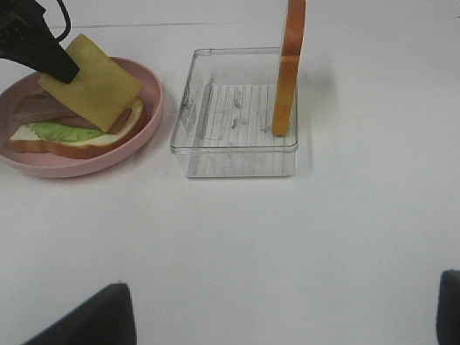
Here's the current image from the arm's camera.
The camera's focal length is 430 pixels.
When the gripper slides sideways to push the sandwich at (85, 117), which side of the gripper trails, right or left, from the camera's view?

right

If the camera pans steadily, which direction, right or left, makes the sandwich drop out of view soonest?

right

